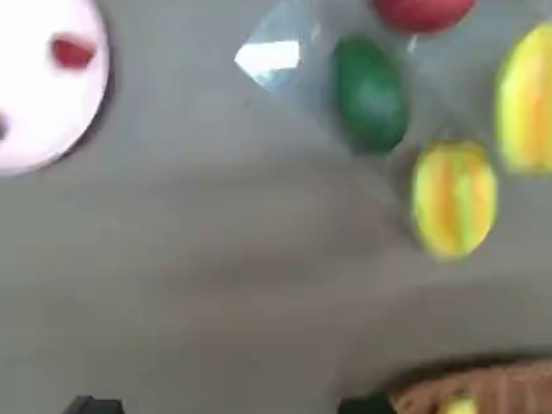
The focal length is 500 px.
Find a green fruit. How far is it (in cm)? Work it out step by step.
Location: (372, 106)
Edge pixels: (352, 37), (385, 152)
Apparent size = sqrt((385 - 352)^2 + (152 - 37)^2) = 120 px
Real size ≈ 9.6 cm
Distance = focal length * real size / apparent size = 500 * 9.6 / 120 = 40.0 cm
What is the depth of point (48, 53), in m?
0.442
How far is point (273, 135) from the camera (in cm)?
48.4
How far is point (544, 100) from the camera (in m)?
0.345
